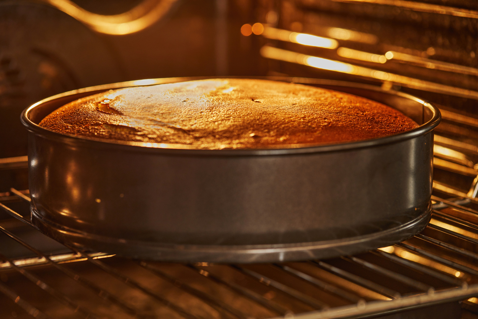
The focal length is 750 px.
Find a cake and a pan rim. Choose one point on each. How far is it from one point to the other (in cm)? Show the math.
Cake: pixel (229, 116), depth ≈ 51.7 cm
Pan rim: pixel (215, 153), depth ≈ 43.8 cm
Offset across the image ≈ 2.7 cm
Depth offset = 51.7 - 43.8 = 7.9 cm
Distance = √(offset across the image² + depth offset²) = √(2.7² + 7.9²) = 8.3 cm
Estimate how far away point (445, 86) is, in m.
0.72
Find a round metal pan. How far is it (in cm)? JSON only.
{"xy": [231, 189], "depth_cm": 44.8}
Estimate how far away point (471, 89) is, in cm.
69.3
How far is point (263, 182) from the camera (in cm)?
44.6
